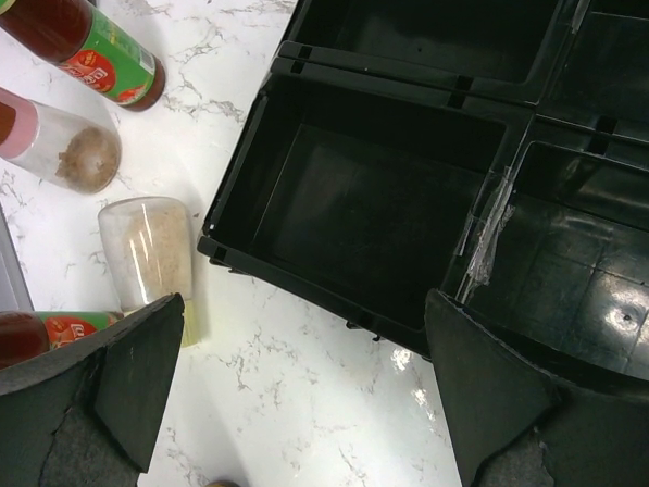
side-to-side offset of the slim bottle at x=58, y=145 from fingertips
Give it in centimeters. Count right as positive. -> -19.0
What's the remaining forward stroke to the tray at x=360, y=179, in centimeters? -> 14.5
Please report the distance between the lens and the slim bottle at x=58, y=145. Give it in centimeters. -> 32.5
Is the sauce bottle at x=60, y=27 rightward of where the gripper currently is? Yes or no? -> no
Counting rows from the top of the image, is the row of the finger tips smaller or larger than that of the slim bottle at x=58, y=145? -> larger
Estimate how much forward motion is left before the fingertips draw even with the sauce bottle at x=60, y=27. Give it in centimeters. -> 21.1
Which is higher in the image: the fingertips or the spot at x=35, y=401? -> the fingertips
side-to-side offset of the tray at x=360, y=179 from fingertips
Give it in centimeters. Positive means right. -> 3.9
